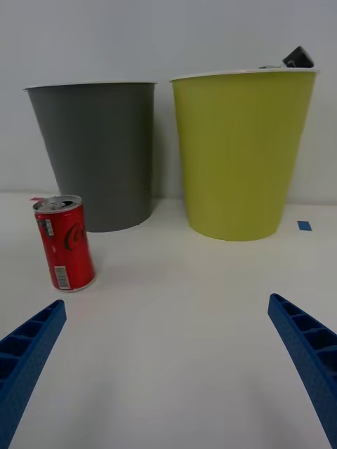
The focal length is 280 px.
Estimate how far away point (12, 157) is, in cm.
65.7
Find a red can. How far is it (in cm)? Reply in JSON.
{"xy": [62, 229], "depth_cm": 28.7}
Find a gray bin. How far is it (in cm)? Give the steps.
Position in the image: (103, 145)
Edge pixels: (90, 83), (97, 230)
Span in pixels = √((97 − 90)² + (230 − 83)²) = 147 px
True span ≈ 22.5 cm
Depth = focal length × true span / span in pixels = 280 × 22.5 / 147 = 42.9 cm
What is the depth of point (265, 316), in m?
0.28
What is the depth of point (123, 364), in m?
0.23
